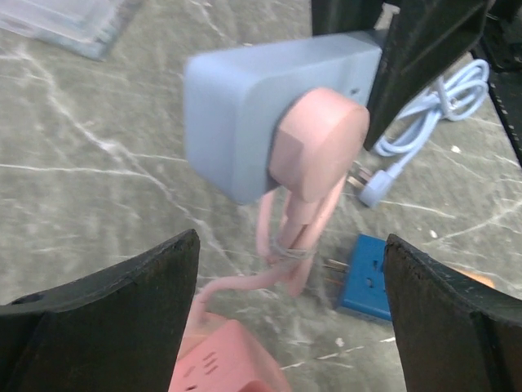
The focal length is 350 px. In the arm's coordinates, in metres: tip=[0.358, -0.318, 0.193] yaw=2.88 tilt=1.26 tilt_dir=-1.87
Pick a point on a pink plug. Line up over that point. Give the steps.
Pink plug: at (320, 143)
Going straight down, the gripper lands at: (291, 239)
Gap right in the image ≈ 0.003 m
Gap up in the image ≈ 0.013 m
Image right, in the arm's axes = (cos(yaw), sin(yaw)) = (cos(2.88), sin(2.88)) = (-0.966, 0.259)
Image up, in the arm's axes = (-sin(yaw), cos(yaw)) = (-0.259, -0.966)
Move = gap right × image right + gap up × image up = 0.003 × (-0.966, 0.259) + 0.013 × (-0.259, -0.966) = (-0.006, -0.012) m
New position = tip + move = (0.358, -0.318) + (-0.006, -0.012) = (0.352, -0.330) m
Length of the move = √((-0.006)² + (-0.012)²) = 0.013 m
Lined up before moving (within 0.02 m)? 0.013 < 0.02, so yes
